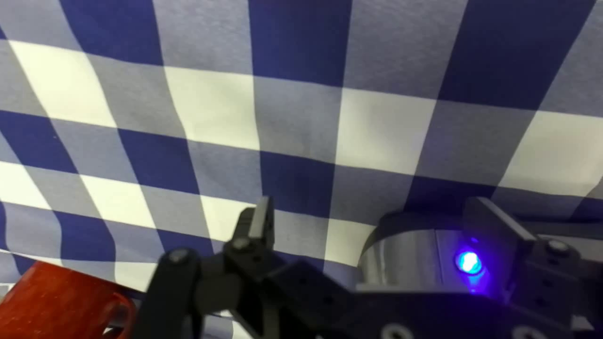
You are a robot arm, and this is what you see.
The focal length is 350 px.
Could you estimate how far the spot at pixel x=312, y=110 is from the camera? 177mm
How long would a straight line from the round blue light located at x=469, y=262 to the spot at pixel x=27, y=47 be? 251mm
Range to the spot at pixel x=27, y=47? 180mm
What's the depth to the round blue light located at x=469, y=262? 169mm
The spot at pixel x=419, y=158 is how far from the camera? 186mm
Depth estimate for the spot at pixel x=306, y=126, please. 184mm
